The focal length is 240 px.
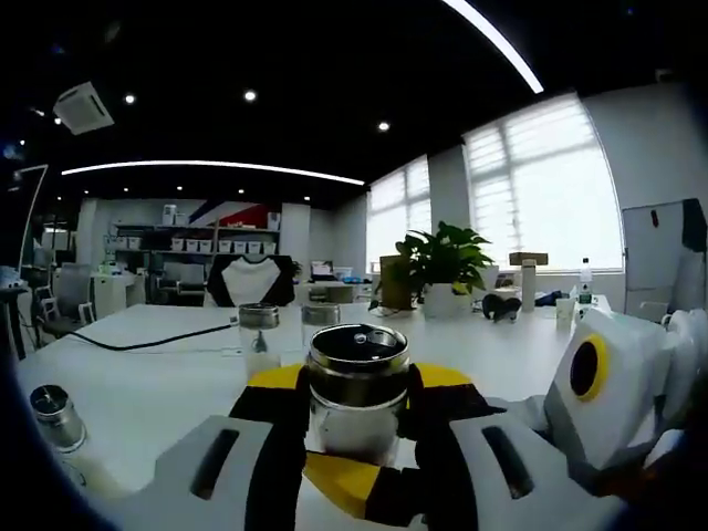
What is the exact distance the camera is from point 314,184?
4881 mm

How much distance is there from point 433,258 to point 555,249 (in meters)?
1.682

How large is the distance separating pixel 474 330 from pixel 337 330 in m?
0.621

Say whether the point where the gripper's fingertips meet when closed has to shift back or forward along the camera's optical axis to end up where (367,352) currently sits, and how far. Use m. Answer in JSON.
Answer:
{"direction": "back", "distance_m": 0.029}

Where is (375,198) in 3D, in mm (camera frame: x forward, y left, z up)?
(4296, -266, 1220)

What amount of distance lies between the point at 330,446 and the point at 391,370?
5.2 centimetres

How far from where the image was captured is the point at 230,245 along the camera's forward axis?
4363mm

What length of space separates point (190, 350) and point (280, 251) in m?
4.752

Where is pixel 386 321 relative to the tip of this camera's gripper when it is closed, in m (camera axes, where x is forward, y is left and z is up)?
(0.663, -0.090, -0.152)

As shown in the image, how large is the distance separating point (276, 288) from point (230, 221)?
4.414 m

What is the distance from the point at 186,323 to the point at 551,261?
2.532 metres

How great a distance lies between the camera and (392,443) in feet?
0.288

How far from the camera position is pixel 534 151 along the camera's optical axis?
5.476 feet

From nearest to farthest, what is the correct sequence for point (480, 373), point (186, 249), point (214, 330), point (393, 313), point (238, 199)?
1. point (480, 373)
2. point (214, 330)
3. point (393, 313)
4. point (186, 249)
5. point (238, 199)

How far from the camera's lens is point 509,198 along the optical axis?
6.610 ft

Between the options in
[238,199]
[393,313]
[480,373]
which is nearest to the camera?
[480,373]

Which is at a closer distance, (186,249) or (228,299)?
(228,299)

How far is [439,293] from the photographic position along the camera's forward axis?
80.3 centimetres

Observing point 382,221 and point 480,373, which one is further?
point 382,221

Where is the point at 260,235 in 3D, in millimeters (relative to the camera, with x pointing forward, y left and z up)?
(4737, 2210, 610)

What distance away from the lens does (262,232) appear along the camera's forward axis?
15.585 feet

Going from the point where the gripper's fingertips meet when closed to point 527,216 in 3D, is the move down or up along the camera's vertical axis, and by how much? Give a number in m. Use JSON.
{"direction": "up", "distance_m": 0.512}

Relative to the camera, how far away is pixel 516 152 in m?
1.872

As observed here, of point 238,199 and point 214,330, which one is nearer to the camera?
point 214,330

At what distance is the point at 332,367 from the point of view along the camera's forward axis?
8.6 centimetres

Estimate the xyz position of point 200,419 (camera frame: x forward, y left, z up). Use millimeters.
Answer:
(167, 179, -174)

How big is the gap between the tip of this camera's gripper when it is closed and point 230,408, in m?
0.217
